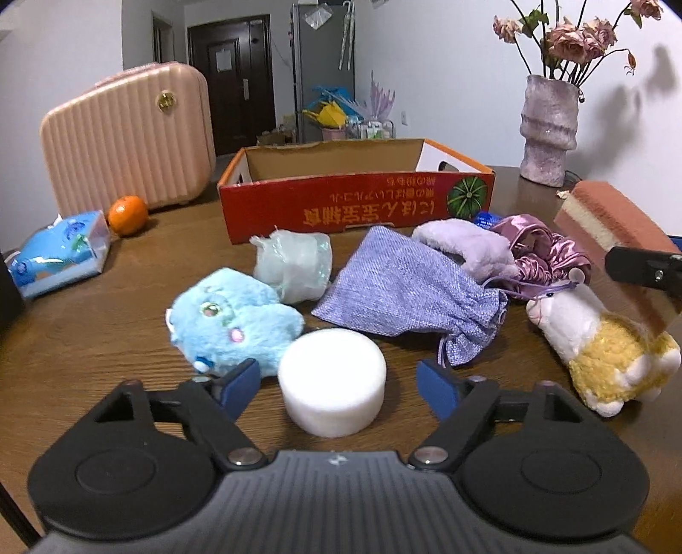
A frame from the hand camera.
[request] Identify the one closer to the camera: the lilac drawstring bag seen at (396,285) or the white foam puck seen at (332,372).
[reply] The nearer one is the white foam puck.
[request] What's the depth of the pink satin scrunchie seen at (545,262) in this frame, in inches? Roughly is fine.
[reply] Depth: 10 inches.
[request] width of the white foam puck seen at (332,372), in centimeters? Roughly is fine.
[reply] roughly 5 centimeters
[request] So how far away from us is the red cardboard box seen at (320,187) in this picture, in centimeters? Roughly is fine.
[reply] I'd estimate 32 centimeters.
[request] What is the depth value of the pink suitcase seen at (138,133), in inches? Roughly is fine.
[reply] 15 inches, roughly.
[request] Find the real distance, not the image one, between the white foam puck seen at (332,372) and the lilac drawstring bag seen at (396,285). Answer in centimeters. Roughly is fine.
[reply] I'd say 8 centimeters.
